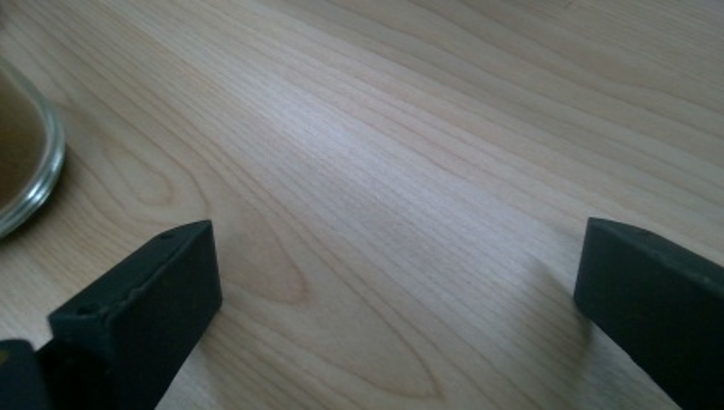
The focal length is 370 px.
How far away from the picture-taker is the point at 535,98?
0.448 ft

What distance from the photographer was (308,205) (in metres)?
0.116

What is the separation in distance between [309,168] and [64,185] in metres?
0.079

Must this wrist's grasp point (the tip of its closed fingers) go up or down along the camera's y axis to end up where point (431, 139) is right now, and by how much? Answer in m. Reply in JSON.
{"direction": "up", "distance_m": 0.029}

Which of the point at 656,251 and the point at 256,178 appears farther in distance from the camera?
the point at 256,178

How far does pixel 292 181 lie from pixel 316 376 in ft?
0.190

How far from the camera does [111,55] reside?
14.3 cm

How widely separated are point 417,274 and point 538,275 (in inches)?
1.38

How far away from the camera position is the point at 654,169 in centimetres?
12.3

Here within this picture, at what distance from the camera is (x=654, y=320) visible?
0.219ft

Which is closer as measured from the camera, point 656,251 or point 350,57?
point 656,251

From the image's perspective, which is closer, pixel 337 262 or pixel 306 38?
pixel 337 262

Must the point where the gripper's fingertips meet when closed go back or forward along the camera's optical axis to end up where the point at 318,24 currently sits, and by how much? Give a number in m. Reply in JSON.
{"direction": "forward", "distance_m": 0.040}

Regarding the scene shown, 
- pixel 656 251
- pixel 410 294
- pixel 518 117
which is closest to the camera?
pixel 656 251

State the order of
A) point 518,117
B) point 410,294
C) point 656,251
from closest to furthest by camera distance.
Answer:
point 656,251, point 410,294, point 518,117

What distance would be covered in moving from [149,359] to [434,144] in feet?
0.329

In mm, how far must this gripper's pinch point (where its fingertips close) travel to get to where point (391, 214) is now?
4

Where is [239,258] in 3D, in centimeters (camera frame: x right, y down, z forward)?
(-3.5, 1.6, 10.8)

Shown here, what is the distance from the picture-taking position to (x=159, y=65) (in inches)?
5.55

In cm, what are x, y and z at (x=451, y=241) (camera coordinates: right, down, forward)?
(2.7, 1.1, 11.1)

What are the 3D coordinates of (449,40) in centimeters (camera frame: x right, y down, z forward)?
(3.6, -6.7, 15.0)

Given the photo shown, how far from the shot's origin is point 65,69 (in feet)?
0.458

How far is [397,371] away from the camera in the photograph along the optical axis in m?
0.095

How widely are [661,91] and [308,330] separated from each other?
15.4 centimetres

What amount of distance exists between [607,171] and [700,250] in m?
0.034

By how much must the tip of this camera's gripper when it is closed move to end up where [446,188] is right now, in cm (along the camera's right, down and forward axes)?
(1.8, -1.2, 0.7)

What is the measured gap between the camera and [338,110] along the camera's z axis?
13.2cm
